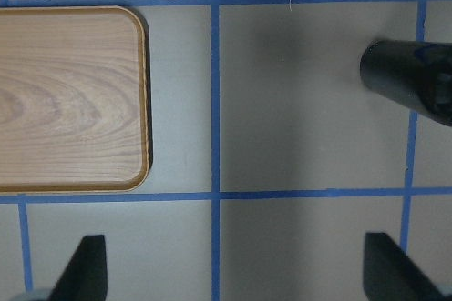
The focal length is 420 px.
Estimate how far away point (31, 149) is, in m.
0.516
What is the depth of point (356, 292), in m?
0.556
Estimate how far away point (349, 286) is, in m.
0.555
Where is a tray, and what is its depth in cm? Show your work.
Pixel: (27, 99)
Edge pixels: (25, 8), (28, 191)
Span in the image = sqrt((28 - 25)**2 + (191 - 8)**2) = 183 px
Physical span ~ 22.5 cm
Distance from the camera = focal length * physical span / span in the image = 420 * 22.5 / 183 = 51.6 cm
